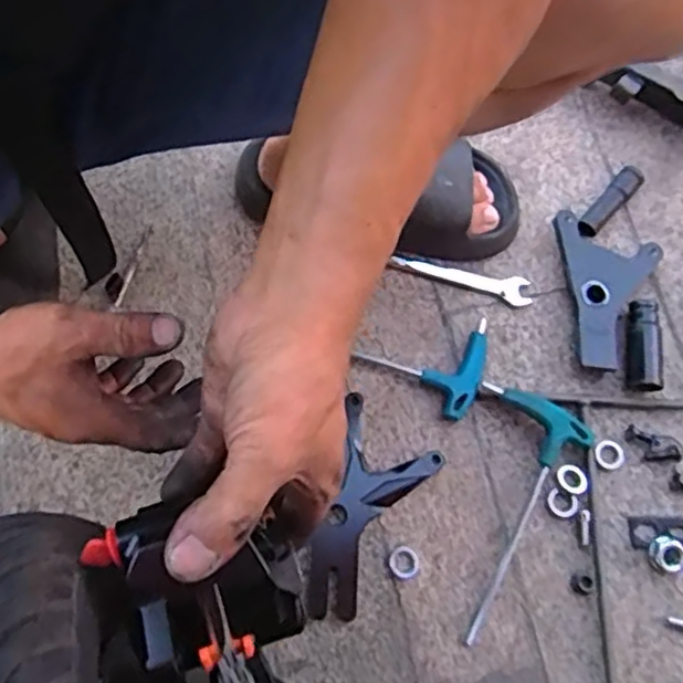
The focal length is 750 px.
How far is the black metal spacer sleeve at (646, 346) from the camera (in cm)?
66.4
